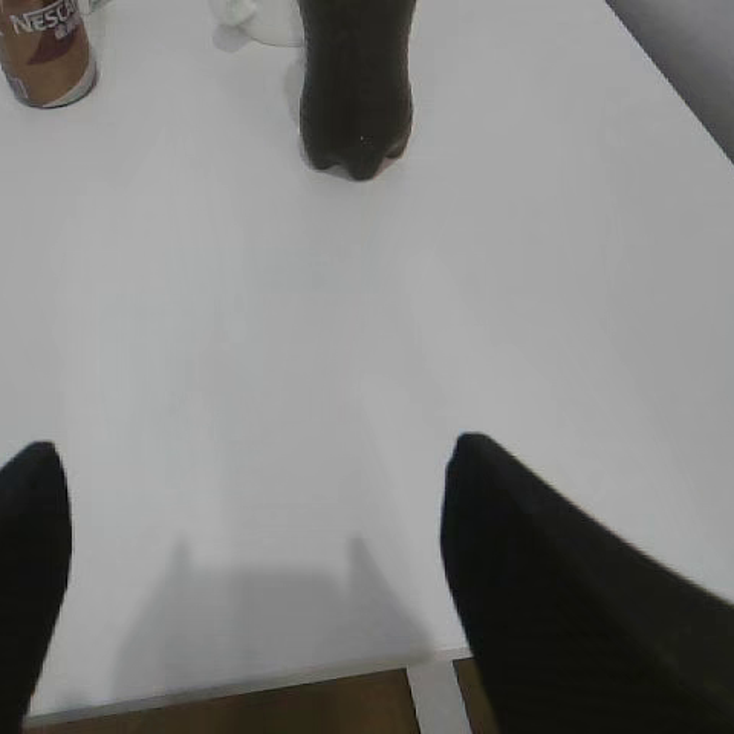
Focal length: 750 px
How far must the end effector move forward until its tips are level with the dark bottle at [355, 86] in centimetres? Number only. 24.7
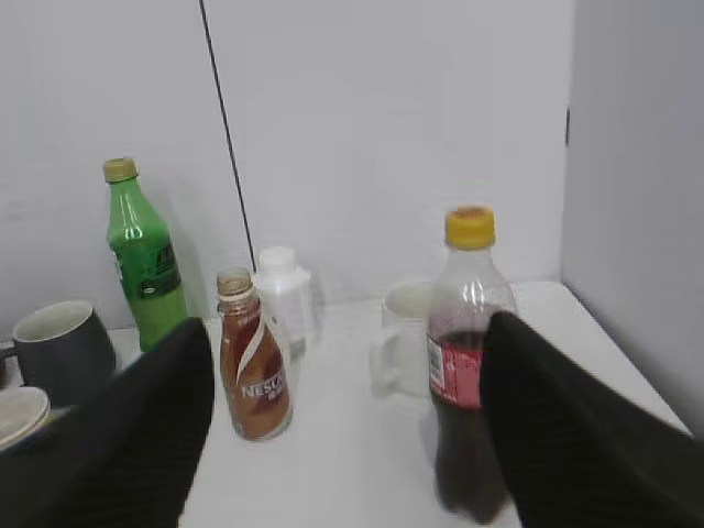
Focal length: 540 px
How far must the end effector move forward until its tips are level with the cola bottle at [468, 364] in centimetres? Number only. 19.1
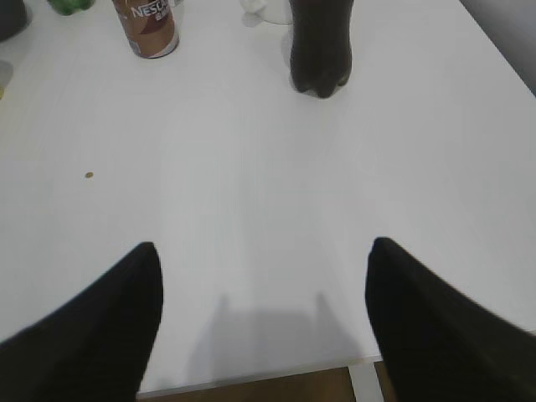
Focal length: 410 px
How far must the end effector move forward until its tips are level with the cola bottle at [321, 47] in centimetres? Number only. 24.8
